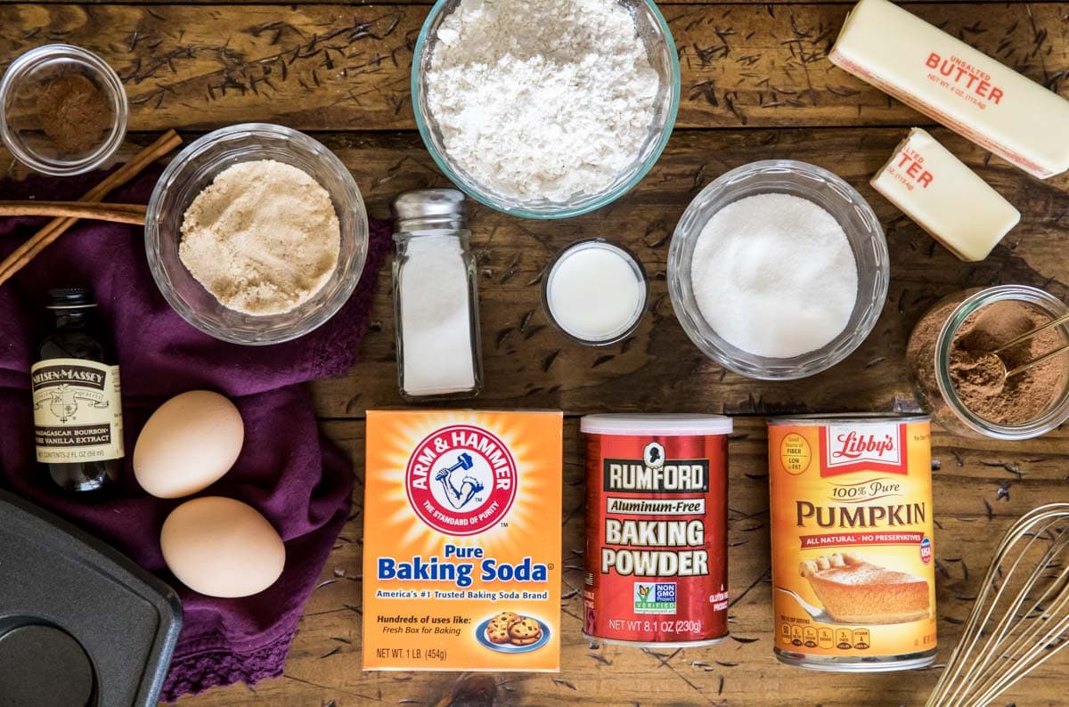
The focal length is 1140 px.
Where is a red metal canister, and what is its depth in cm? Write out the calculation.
Location: (656, 528)
Edges: (656, 414), (658, 646)
Size in pixels = √((658 − 656)² + (646 − 414)²) = 232 px
Real size ≈ 10.3 cm
Depth = focal length × real size ÷ size in pixels = 1140 × 10.3 ÷ 232 = 50.6 cm
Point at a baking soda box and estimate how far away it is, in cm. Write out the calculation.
Location: (461, 540)
Edges: (458, 669), (466, 410)
Size in pixels = √((466 − 458)² + (669 − 410)²) = 259 px
Real size ≈ 11.8 cm
Depth = focal length × real size ÷ size in pixels = 1140 × 11.8 ÷ 259 = 51.9 cm
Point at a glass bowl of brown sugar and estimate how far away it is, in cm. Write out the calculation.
Location: (202, 181)
Edges: (185, 149), (326, 320)
Size in pixels = √((326 − 185)² + (320 − 149)²) = 222 px
Real size ≈ 10.3 cm
Depth = focal length × real size ÷ size in pixels = 1140 × 10.3 ÷ 222 = 52.9 cm
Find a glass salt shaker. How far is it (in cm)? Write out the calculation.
Location: (434, 298)
Edges: (428, 189), (443, 398)
Size in pixels = √((443 − 428)² + (398 − 189)²) = 210 px
Real size ≈ 9.9 cm
Depth = focal length × real size ÷ size in pixels = 1140 × 9.9 ÷ 210 = 53.7 cm
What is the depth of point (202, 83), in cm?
54.9
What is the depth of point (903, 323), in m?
0.56
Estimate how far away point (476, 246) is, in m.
0.55
